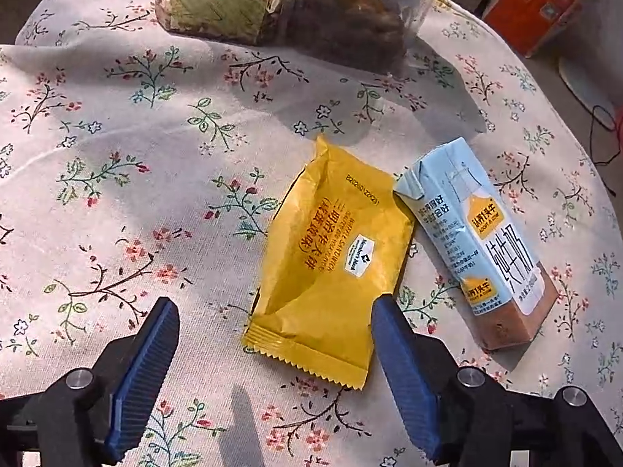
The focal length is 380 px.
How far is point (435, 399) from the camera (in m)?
0.070
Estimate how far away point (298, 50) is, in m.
0.258
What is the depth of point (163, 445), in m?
0.147
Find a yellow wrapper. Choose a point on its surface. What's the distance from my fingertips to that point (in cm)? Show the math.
Where the fingertips would meet: at (274, 308), depth ~ 13.1 cm
Yellow wrapper: at (338, 231), depth ~ 19.7 cm
Forward = object depth - fingertip depth = 19.7 - 13.1 = 6.6 cm
Right of the fingertips ~ 3.4 cm
Down from the fingertips ~ -2.3 cm
Distance = sqrt(forward**2 + right**2 + down**2) = sqrt(6.6**2 + 3.4**2 + (-2.3)**2) = 7.8 cm
